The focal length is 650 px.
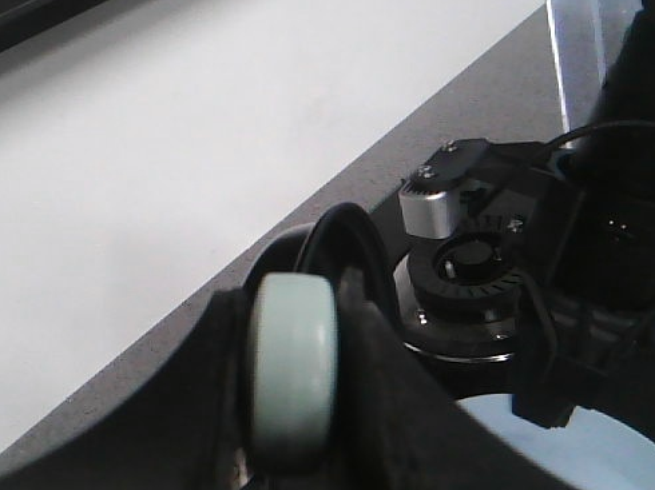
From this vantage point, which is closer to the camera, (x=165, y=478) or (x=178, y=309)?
(x=165, y=478)

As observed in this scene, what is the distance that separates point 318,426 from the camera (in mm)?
100

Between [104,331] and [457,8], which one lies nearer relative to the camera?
[104,331]

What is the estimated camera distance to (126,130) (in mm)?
584

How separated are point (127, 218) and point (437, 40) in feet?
1.62

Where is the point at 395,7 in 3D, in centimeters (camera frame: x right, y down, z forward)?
(8.3, -29.3, 79.4)

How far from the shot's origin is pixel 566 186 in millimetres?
292

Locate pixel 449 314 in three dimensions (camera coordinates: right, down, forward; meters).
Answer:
(0.096, 0.054, 0.527)

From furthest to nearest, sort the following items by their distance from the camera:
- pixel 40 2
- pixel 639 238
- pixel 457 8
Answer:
1. pixel 457 8
2. pixel 40 2
3. pixel 639 238

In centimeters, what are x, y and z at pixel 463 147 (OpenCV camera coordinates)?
(6.8, -4.9, 33.2)

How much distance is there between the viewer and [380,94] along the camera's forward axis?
2.679 ft

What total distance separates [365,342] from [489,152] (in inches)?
9.27

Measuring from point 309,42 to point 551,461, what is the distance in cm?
50.3

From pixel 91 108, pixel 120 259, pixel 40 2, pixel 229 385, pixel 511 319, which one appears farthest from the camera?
pixel 120 259

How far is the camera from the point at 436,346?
0.52 m

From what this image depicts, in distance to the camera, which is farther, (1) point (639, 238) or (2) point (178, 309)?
(2) point (178, 309)

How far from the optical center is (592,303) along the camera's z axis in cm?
29.8

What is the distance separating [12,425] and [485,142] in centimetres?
48.5

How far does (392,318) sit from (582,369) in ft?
0.25

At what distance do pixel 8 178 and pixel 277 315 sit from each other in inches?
19.33

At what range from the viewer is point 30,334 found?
1.874 ft

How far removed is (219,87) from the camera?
64.4cm

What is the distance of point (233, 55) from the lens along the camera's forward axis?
0.65 meters
